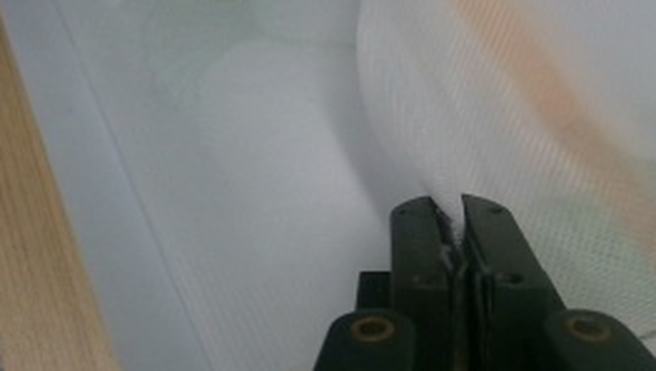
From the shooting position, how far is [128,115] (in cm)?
14.3

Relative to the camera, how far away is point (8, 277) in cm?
13.9

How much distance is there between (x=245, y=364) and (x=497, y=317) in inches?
1.96

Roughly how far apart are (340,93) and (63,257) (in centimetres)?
7.7

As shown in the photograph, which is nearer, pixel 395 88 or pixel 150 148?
pixel 395 88

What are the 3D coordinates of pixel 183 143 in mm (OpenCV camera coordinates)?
(-35, -10, 138)

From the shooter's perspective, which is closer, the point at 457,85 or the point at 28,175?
the point at 457,85

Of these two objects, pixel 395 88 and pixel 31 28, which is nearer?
pixel 395 88

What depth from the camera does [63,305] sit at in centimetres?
13.2

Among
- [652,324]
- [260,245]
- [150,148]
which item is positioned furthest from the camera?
[150,148]

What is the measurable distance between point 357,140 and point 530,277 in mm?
53

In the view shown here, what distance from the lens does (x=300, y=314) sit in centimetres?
10.1

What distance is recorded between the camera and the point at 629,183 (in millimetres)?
119

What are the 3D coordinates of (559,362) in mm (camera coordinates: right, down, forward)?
(27, 21, 60)

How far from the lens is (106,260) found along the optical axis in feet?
0.43

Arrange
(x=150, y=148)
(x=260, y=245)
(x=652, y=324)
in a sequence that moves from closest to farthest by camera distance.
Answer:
(x=652, y=324) → (x=260, y=245) → (x=150, y=148)

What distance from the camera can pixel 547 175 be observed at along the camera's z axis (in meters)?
0.10

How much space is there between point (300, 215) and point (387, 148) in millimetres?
22

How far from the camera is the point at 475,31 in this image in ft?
0.41

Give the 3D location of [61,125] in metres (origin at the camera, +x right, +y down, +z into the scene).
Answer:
(-0.065, -0.014, 0.143)

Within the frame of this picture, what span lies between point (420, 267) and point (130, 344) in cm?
7.4

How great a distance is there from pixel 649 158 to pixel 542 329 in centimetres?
7.9

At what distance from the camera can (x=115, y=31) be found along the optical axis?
0.494 feet
